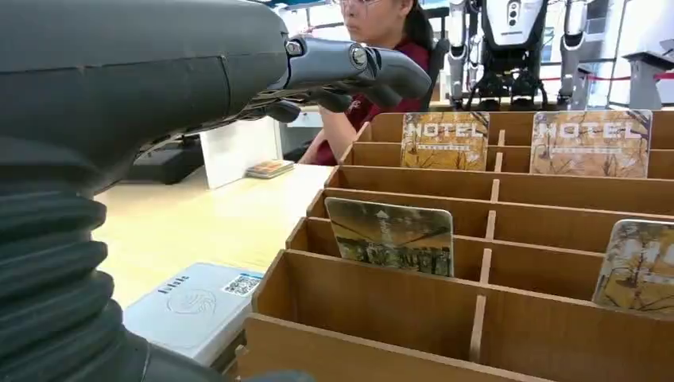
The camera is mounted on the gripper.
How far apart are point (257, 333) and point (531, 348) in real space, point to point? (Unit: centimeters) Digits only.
11.4
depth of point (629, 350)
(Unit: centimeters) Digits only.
12.1
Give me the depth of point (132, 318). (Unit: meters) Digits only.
0.214
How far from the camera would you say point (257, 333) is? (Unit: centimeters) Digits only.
14.8
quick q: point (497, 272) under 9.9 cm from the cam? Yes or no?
no
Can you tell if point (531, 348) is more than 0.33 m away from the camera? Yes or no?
no
